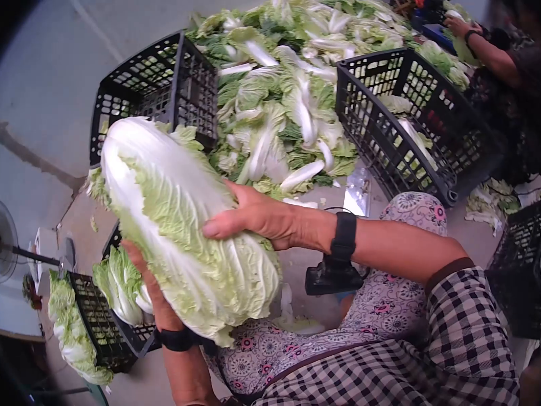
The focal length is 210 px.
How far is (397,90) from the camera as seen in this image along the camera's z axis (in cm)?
60.9

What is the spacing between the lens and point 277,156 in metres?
0.654

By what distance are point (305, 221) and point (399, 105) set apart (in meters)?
0.712

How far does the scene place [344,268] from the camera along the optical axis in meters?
0.222

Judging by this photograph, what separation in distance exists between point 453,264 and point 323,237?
168 mm

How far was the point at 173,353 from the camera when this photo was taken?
21.0 centimetres

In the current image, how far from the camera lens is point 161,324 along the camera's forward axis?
20.5 cm

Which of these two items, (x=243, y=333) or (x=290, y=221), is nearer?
(x=290, y=221)

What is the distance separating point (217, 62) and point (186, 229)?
2.588ft

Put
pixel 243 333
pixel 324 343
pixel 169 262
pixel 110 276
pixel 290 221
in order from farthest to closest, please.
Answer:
pixel 110 276 → pixel 243 333 → pixel 324 343 → pixel 290 221 → pixel 169 262

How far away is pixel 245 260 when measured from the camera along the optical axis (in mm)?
204

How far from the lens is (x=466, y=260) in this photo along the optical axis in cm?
16.1

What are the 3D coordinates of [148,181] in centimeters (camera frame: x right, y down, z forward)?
(-11.4, -2.1, 16.9)

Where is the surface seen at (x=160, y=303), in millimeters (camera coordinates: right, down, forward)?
(-134, 118, 202)

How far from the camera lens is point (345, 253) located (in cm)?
21.7

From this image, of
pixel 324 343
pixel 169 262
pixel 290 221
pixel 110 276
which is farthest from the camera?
pixel 110 276

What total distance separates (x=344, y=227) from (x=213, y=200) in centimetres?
14.1

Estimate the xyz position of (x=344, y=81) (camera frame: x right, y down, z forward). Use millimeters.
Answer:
(211, -364, 512)

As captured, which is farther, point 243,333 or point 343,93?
point 343,93

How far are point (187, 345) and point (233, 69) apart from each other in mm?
830

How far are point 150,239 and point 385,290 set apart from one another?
12.84 inches

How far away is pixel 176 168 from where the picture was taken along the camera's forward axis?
0.190 meters

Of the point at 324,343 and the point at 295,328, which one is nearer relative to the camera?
the point at 324,343
